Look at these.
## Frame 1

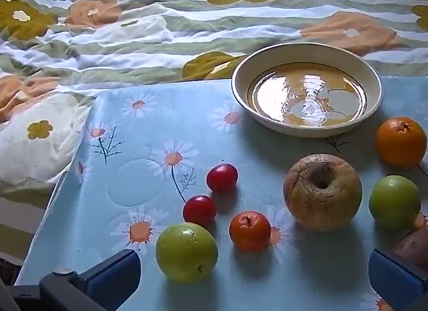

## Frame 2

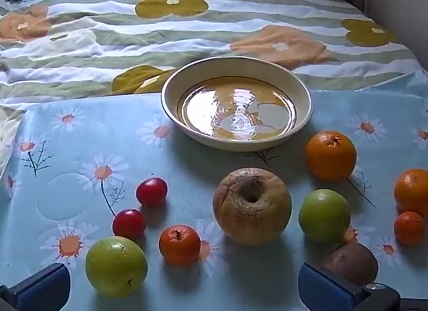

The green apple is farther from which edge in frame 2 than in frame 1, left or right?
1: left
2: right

2: right

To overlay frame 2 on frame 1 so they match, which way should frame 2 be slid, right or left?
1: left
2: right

2: right

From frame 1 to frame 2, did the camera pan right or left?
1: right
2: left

1: right

